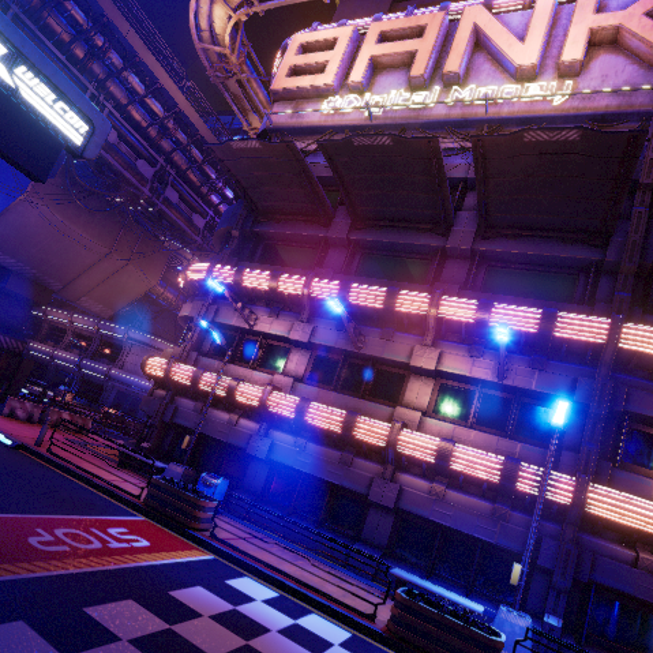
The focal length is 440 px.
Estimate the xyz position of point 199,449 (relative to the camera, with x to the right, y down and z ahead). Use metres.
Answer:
(-5.25, 5.12, 17.54)

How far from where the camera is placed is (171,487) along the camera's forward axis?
1198 cm

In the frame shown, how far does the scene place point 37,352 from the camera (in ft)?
166

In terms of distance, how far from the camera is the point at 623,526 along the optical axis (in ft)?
36.5

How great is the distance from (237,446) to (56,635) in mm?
11317

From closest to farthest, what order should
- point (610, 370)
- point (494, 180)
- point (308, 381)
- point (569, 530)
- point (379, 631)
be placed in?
point (379, 631) → point (569, 530) → point (610, 370) → point (494, 180) → point (308, 381)

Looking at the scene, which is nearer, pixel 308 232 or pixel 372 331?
pixel 372 331

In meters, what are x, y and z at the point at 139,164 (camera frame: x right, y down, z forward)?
(-10.75, -9.19, 25.75)

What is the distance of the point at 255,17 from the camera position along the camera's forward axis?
7786cm

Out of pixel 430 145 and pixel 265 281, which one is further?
pixel 265 281

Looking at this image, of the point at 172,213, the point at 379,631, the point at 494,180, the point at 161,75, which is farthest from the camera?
the point at 172,213

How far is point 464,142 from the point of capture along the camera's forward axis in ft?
58.4

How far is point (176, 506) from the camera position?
11675 mm

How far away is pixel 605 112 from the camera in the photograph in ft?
50.3

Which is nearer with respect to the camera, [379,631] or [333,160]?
[379,631]

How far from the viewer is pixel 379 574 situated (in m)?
12.8

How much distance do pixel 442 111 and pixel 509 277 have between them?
710 centimetres

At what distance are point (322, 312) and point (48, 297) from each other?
2137cm

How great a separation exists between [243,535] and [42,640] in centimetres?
842

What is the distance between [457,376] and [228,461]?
945 centimetres

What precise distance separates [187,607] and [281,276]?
41.7 feet

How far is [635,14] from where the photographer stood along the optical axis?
15.4 meters

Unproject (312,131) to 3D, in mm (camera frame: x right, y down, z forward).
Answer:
(-644, -8791, 20782)
